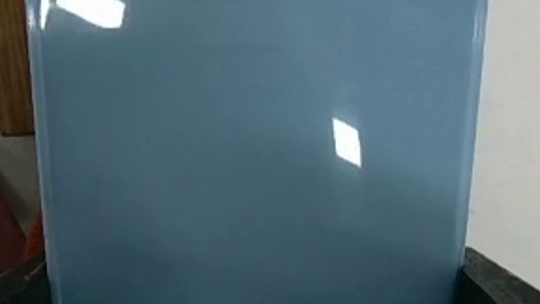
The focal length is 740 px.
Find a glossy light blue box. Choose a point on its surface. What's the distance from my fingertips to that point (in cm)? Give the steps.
Where the fingertips would meet: pixel (260, 262), depth ~ 14.9 cm
Glossy light blue box: pixel (255, 181), depth ~ 11.4 cm
Ahead = object depth - fingertip depth = 11.4 - 14.9 = -3.5 cm
Right of the fingertips ~ -0.1 cm
Down from the fingertips ~ -1.7 cm
Distance = sqrt(ahead**2 + right**2 + down**2) = sqrt((-3.5)**2 + (-0.1)**2 + (-1.7)**2) = 3.9 cm
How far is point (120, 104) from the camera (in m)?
0.108
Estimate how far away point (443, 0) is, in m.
0.109
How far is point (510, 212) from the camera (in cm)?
27.5
